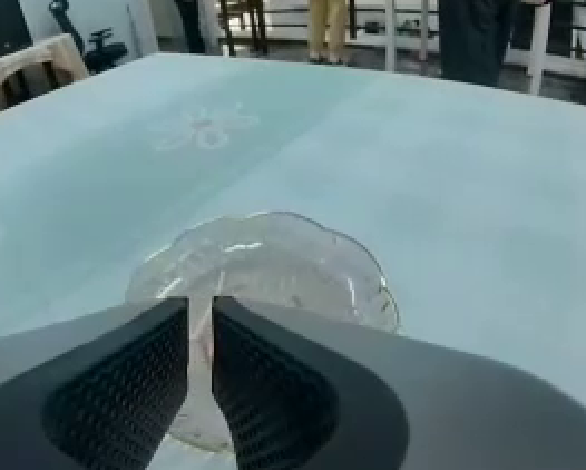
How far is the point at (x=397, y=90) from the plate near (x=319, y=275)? 35.2 cm.
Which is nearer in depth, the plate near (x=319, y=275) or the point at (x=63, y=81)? The plate near (x=319, y=275).
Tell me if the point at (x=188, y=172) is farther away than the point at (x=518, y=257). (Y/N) Y.
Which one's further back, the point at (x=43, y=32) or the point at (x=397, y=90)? The point at (x=43, y=32).
